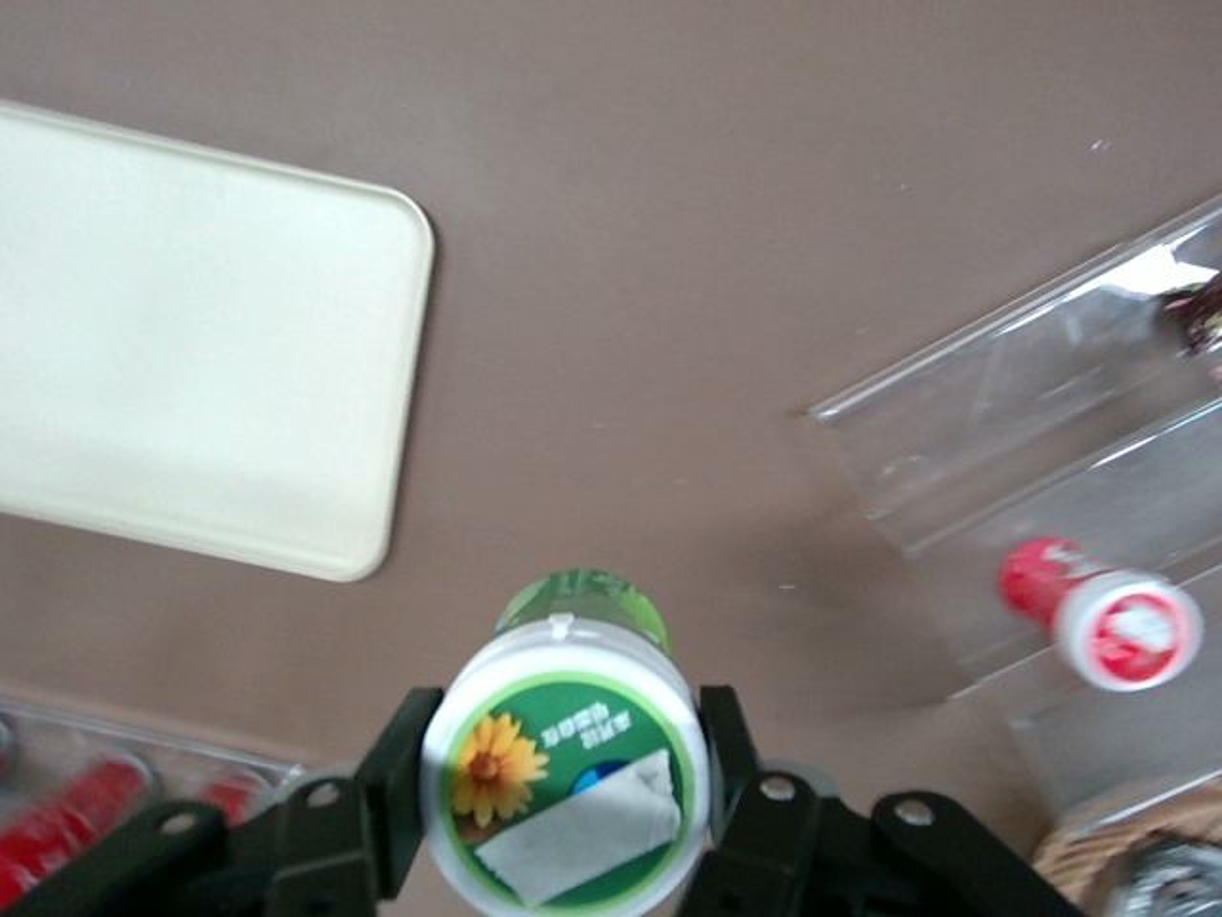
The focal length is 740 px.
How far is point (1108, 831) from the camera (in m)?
0.492
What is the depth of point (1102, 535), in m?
0.505
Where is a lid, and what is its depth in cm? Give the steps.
Location: (1127, 629)
Opposite edges: (1128, 572), (1128, 690)
Size in pixels = 690 - 572 = 118 px
Actual size ≈ 5.7 cm
Distance = focal length · actual size / size in pixels = 740 · 5.7 / 118 = 35.7 cm
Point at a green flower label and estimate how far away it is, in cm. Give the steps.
Location: (566, 784)
Opposite edges: (449, 817), (689, 769)
Size in pixels = √((689 - 449)² + (817 - 769)²) = 245 px
Actual size ≈ 4.4 cm
Distance = focal length · actual size / size in pixels = 740 · 4.4 / 245 = 13.3 cm
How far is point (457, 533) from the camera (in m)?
0.520
